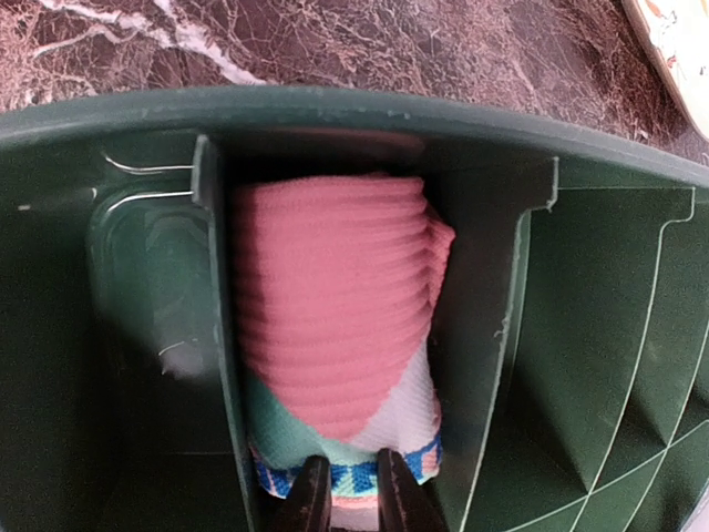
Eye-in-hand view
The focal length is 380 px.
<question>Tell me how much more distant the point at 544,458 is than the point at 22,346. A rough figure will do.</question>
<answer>57 millimetres.</answer>
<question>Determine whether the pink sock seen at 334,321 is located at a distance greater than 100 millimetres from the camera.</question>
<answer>No.</answer>
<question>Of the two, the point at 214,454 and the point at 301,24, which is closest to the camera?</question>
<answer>The point at 301,24.</answer>
